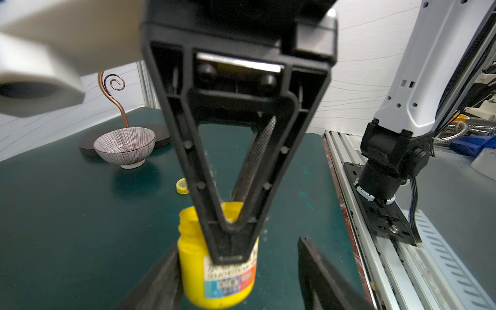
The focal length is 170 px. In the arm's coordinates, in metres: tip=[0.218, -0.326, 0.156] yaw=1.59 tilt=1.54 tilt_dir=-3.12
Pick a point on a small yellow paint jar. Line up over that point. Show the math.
Small yellow paint jar: pixel (217, 286)
Spot straight below the gripper: (245, 248)
Gap right in the image ≈ -0.013 m
Gap up in the image ≈ -0.019 m
Image right, in the arm's axes = (cos(yaw), sin(yaw)) = (cos(1.59), sin(1.59)) = (-0.019, 1.000)
Image up, in the arm's axes = (-sin(yaw), cos(yaw)) = (-1.000, -0.019)
Move = gap right × image right + gap up × image up = -0.013 × (-0.019, 1.000) + (-0.019) × (-1.000, -0.019) = (0.019, -0.013) m
Goal = tip + move = (0.218, -0.326) + (0.019, -0.013) = (0.237, -0.339) m
Length of the move = √(0.019² + (-0.013)²) = 0.023 m
Lined up before the move (within 0.02 m)? 0.023 ≥ 0.02, so no
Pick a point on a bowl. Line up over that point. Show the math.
Bowl: pixel (124, 145)
Spot straight below the gripper: (245, 248)
Gap right in the image ≈ -0.272 m
Gap up in the image ≈ 0.294 m
Image right, in the arm's axes = (cos(yaw), sin(yaw)) = (cos(1.59), sin(1.59)) = (-0.019, 1.000)
Image up, in the arm's axes = (-sin(yaw), cos(yaw)) = (-1.000, -0.019)
Move = gap right × image right + gap up × image up = -0.272 × (-0.019, 1.000) + 0.294 × (-1.000, -0.019) = (-0.289, -0.278) m
Goal = tip + move = (0.218, -0.326) + (-0.289, -0.278) = (-0.071, -0.604) m
Length of the move = √((-0.289)² + (-0.278)²) = 0.401 m
Lined up before the move (within 0.02 m)? 0.401 ≥ 0.02, so no
